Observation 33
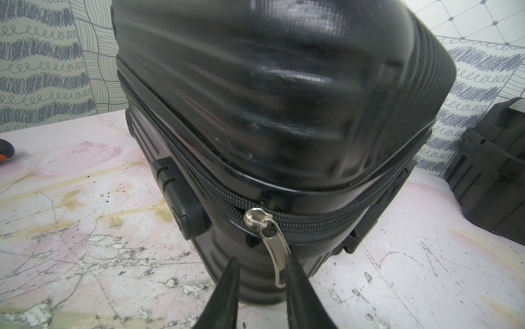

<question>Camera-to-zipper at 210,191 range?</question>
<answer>~11.0 centimeters.</answer>
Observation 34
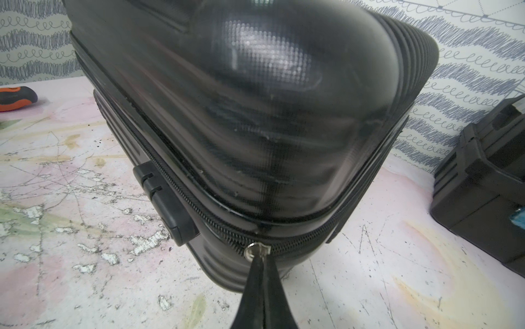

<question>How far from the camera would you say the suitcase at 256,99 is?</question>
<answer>~5.8 centimeters.</answer>
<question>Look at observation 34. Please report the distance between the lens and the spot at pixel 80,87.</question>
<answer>~40.4 centimeters.</answer>
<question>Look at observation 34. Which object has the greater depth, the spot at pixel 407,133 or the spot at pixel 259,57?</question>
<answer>The spot at pixel 407,133.</answer>
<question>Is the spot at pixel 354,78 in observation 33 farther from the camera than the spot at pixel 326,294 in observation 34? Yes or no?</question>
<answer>No.</answer>
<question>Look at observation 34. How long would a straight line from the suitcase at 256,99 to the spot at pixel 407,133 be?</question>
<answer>~53.5 centimeters.</answer>
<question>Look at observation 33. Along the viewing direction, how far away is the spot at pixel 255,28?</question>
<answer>~6.2 centimeters.</answer>
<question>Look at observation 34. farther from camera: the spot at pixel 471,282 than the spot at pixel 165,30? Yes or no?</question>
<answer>Yes.</answer>
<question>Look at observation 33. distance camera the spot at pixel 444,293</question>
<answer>~20.4 centimeters.</answer>
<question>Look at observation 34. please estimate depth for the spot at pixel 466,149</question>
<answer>~30.5 centimeters.</answer>
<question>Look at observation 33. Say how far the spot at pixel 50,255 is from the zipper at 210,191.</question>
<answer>~18.9 centimeters.</answer>
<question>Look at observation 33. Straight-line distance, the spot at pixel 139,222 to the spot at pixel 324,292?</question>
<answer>~21.6 centimeters.</answer>
